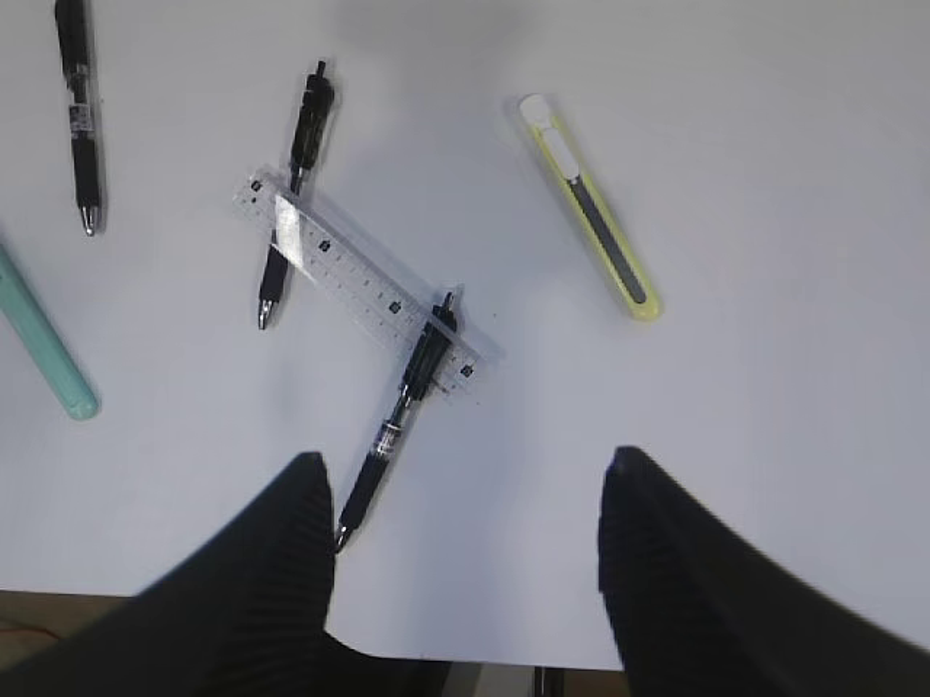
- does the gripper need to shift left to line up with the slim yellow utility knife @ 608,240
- no
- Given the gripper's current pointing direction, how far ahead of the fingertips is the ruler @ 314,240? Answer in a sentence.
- The along-axis distance from the fingertips to the ruler @ 314,240 works out to 26.1 cm.
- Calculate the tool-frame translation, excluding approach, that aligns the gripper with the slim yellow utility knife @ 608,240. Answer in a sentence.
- The sideways and vertical offset from the gripper's axis to the slim yellow utility knife @ 608,240 is 7.8 cm to the right and 3.7 cm down.
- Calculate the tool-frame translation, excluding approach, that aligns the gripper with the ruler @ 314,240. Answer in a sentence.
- The in-plane displacement from the gripper axis to the ruler @ 314,240 amounts to 7.2 cm to the left and 4.3 cm down.
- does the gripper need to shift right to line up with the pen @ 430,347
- no
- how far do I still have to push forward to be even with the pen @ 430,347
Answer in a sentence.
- The forward offset of the pen @ 430,347 from the gripper's fingertips along the gripper's axis is 22.4 cm.
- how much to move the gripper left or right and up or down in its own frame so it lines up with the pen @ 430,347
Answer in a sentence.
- In the gripper frame, pointing the fingers straight at the pen @ 430,347 calls for a shift of 1.1 cm to the left and 8.8 cm down.
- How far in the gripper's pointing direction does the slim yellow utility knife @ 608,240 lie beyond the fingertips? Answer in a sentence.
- For the fingertips to be even with the slim yellow utility knife @ 608,240, the arm must advance 24.0 cm.
